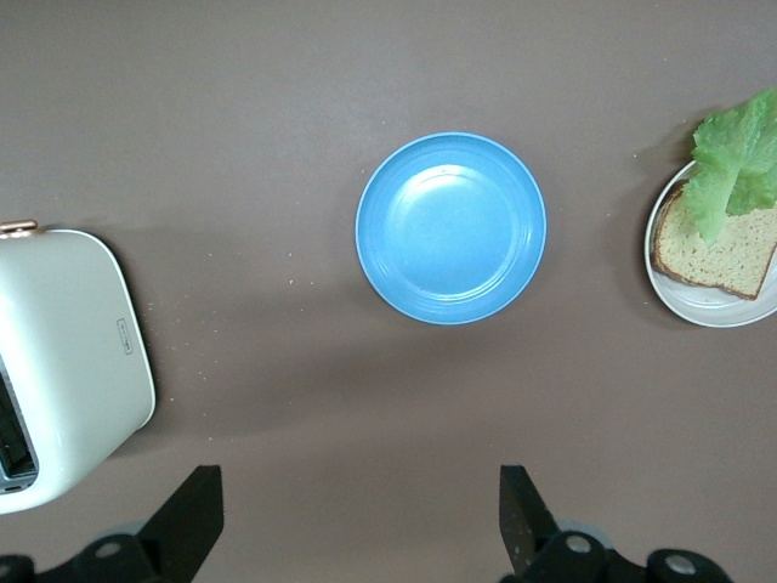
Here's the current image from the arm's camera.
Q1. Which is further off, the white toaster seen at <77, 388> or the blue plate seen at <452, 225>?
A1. the blue plate

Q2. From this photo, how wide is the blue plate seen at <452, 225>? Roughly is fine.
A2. around 20 cm

